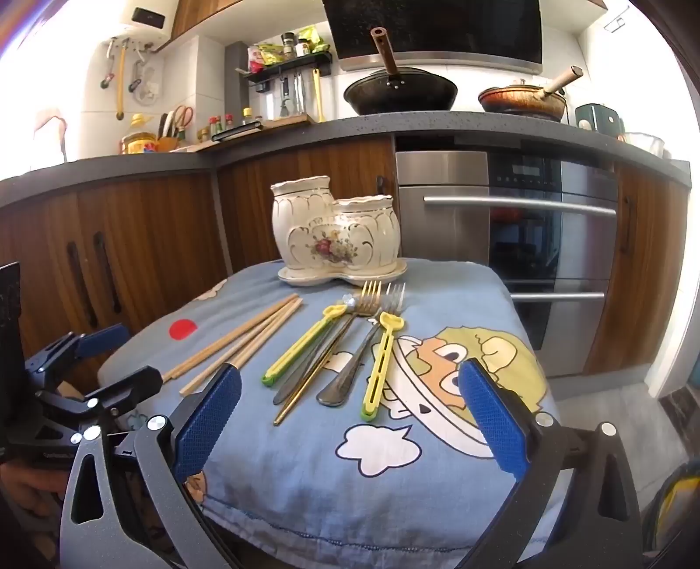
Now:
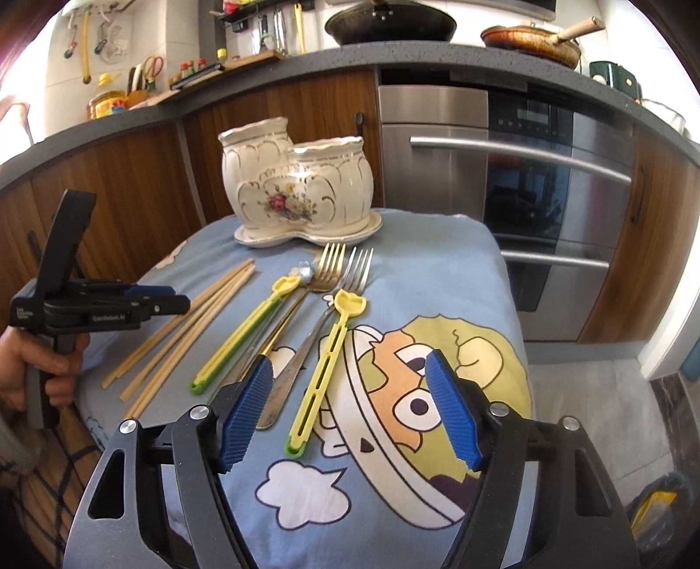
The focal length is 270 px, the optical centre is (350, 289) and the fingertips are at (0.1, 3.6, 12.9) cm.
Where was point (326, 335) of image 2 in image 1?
[376, 343]
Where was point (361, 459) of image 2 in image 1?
[422, 418]
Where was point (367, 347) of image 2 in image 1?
[410, 348]
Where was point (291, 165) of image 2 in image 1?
[336, 215]
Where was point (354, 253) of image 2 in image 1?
[389, 288]
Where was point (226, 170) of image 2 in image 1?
[278, 216]
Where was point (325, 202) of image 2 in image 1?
[365, 246]
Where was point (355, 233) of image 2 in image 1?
[387, 273]
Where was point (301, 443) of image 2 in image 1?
[374, 408]
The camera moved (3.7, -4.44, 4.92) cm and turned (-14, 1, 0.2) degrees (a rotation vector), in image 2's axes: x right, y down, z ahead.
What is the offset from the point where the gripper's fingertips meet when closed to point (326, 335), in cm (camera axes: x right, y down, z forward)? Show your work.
Same point in image 1: (376, 343)
Lens distortion: small
Corrected for the turn = (376, 343) rotated by (14, -1, -0.2) degrees = (371, 276)
Disparity in y = 276 - 335 = -59 px
Pixels from centre = 276 - 289 = -13 px
Depth = (focal length · move down - pixels from centre · move ahead) / disparity = (270 · (-4.44) - (-13) · 4.92) / (-59) = (-1198.8 - (-63.96)) / (-59) = -1134.84 / (-59) = 19.2 cm
Right of the camera = (x - centre x) · depth / focal length = (326 - 350) · 19.2 / 270 = -1.7 cm
Down from the camera = (y - centre y) · depth / focal length = (335 - 289) · 19.2 / 270 = 3.3 cm
Offset = (right, down, depth) - fingertips = (-1.7, 3.3, 19.2) - (0.1, 3.6, 12.9) = (-1.8, -0.3, 6.3) cm
Would the fingertips close on that exact spot? no
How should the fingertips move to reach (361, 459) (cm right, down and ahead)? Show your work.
Same point in image 1: (422, 418)
Lens distortion: too large to triangulate
Estimated depth ≈ 11.6 cm
Right of the camera ≈ 0.5 cm
Down from the camera ≈ 8.5 cm
Offset = (right, down, depth) - fingertips = (0.5, 8.5, 11.6) - (0.1, 3.6, 12.9) = (0.4, 4.9, -1.3) cm
Would the fingertips close on that exact spot? no
